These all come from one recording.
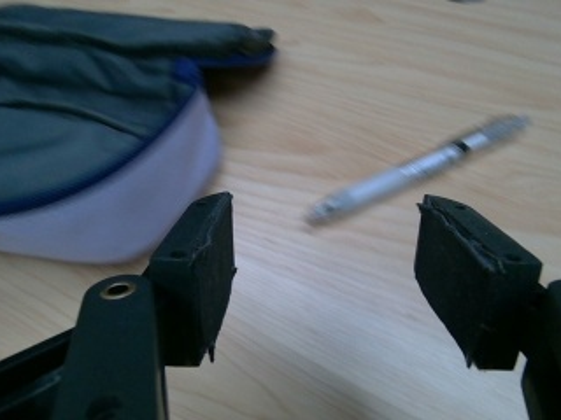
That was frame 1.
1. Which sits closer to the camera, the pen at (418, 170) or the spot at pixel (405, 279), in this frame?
I'd say the spot at pixel (405, 279).
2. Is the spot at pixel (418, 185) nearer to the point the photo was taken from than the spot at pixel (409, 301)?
no
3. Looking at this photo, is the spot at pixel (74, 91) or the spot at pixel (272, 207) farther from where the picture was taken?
It would be the spot at pixel (74, 91).
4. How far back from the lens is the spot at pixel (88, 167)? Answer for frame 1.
Maybe 19.8 cm.
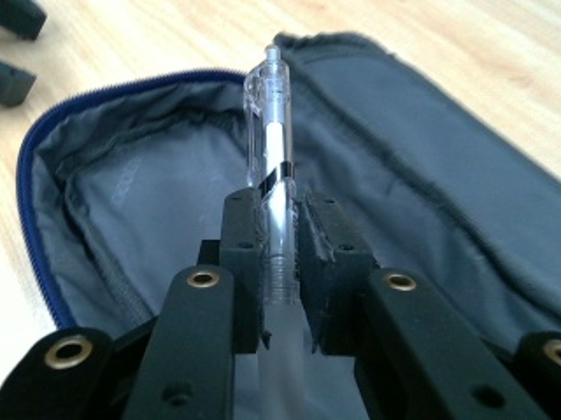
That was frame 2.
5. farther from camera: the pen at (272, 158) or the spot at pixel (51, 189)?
It's the spot at pixel (51, 189).
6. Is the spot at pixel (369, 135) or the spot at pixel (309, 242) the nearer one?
Closer: the spot at pixel (309, 242)
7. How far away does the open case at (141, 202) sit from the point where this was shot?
That's 16.8 cm.
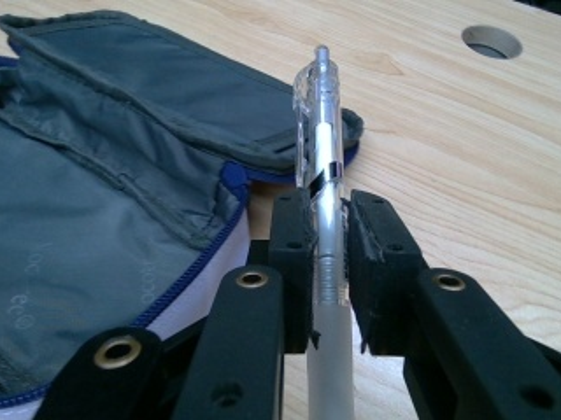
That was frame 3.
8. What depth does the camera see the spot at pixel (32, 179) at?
About 20.0 cm from the camera.
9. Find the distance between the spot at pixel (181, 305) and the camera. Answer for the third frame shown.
Looks like 13.3 cm.
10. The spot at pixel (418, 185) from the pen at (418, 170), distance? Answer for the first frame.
About 0.8 cm apart.
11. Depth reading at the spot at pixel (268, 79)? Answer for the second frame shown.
Somewhere near 12.0 cm.
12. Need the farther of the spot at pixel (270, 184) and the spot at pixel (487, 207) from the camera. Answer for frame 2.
the spot at pixel (487, 207)
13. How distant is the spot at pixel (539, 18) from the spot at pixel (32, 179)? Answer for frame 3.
Straight line: 41.5 cm.
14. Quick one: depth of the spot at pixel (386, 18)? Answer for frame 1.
That's 30.8 cm.
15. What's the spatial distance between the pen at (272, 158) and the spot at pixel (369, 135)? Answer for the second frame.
Estimated: 7.5 cm.
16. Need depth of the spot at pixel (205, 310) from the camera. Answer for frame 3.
About 14.3 cm from the camera.
